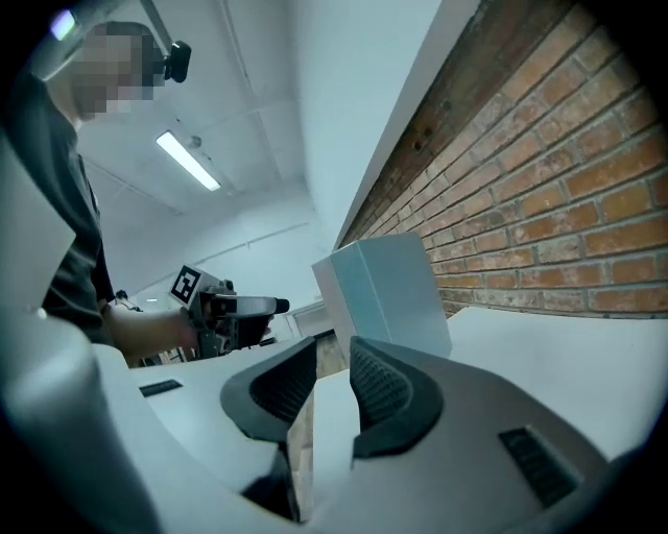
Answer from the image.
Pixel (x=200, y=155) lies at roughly 1.59 m from the camera.
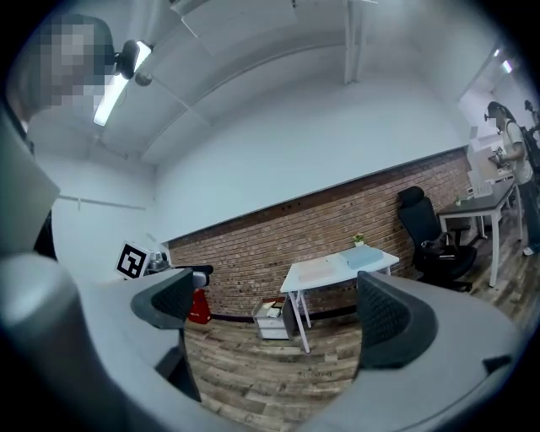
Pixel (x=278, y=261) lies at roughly 1.39 m from the camera.
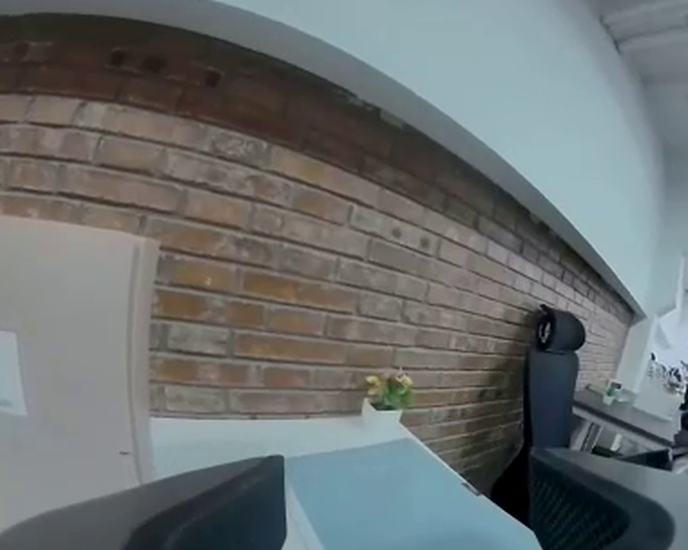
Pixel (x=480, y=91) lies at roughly 0.51 m from the camera.
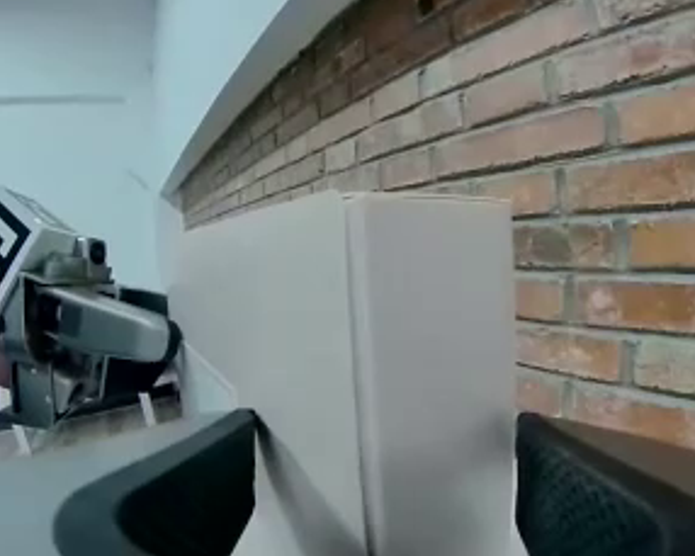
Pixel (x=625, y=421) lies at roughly 0.31 m from the camera.
